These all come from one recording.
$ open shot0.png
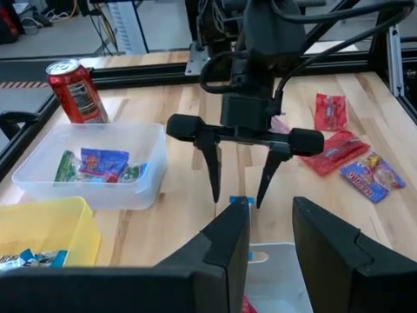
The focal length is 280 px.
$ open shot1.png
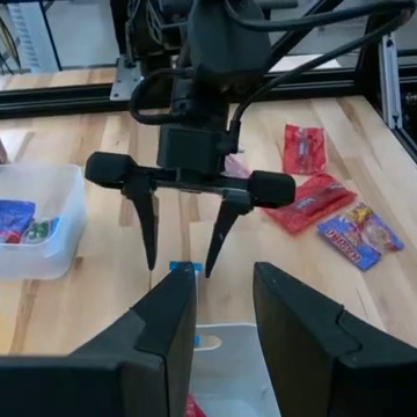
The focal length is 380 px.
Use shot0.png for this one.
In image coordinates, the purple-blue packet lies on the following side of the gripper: left.
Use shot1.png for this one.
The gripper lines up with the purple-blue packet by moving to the left.
